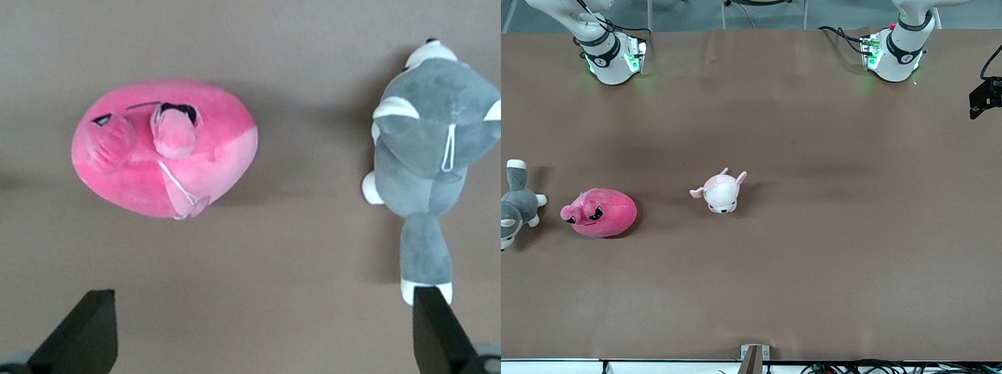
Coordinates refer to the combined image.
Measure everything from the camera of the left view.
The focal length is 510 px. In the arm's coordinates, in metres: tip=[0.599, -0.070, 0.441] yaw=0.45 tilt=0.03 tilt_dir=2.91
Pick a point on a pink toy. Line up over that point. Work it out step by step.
Pink toy: at (167, 148)
Spot straight below the gripper: (295, 127)
Offset right in the image ≈ -0.103 m
Offset up in the image ≈ 0.007 m (measured in the arm's xy plane; from this camera angle, the point appears below the landing spot)
Image right, in the arm's axes = (cos(yaw), sin(yaw)) = (cos(0.45), sin(0.45)) = (0.900, 0.435)
Image up, in the arm's axes = (-sin(yaw), cos(yaw)) = (-0.435, 0.900)
Move = offset right · image right + offset up · image up = -0.103 · (0.900, 0.435) + 0.007 · (-0.435, 0.900) = (-0.096, -0.039) m
New position = tip + move = (0.599, -0.070) + (-0.096, -0.039) = (0.503, -0.109) m
Length of the move = √((-0.096)² + (-0.039)²) = 0.104 m
Already lined up (within 0.02 m)? 0.104 ≥ 0.02, so no
